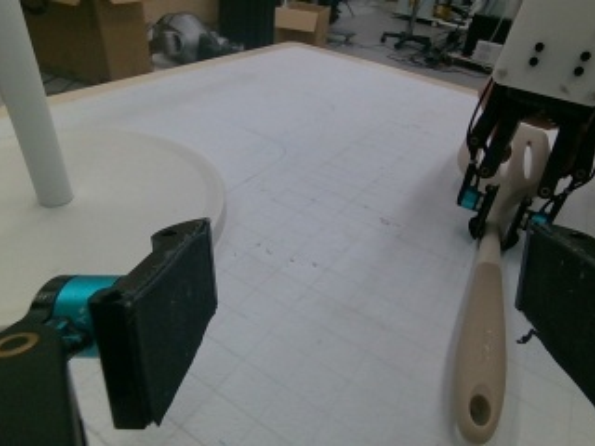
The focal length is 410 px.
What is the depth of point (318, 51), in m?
0.680
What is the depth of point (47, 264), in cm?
21.0
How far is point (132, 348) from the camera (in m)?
0.064
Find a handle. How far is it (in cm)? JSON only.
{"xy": [478, 370], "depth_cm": 18.4}
